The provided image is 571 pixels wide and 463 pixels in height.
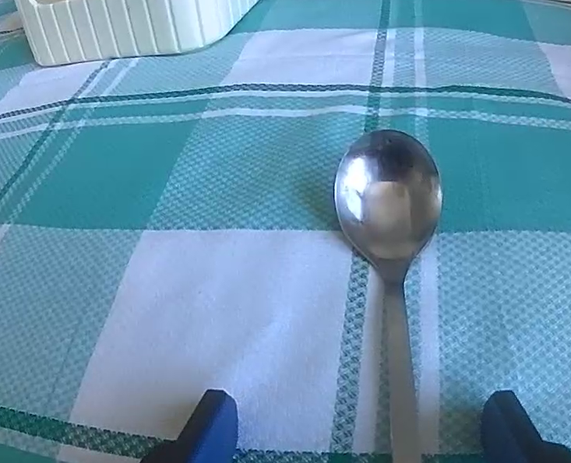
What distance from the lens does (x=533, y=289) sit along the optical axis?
0.134 meters

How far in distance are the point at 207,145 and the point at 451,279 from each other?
0.382 feet

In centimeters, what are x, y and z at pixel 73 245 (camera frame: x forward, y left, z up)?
(17.2, 8.2, -0.4)

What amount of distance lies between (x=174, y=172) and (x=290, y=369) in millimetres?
102

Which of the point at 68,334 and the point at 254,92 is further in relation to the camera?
the point at 254,92

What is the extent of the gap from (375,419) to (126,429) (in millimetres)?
69

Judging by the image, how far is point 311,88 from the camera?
22.9cm

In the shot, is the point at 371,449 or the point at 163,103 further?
the point at 163,103

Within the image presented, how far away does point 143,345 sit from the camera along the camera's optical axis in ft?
0.456

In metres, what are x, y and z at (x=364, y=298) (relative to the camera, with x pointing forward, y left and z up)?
(0.141, -0.023, -0.020)

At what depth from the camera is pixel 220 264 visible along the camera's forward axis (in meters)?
0.157

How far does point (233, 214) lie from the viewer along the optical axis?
172mm

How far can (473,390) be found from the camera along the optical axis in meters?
0.116

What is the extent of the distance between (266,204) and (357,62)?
11.5 cm

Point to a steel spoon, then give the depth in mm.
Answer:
(405, 356), 124 mm

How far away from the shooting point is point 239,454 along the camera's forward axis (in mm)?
113

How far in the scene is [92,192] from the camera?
193 mm

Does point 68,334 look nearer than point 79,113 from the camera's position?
Yes
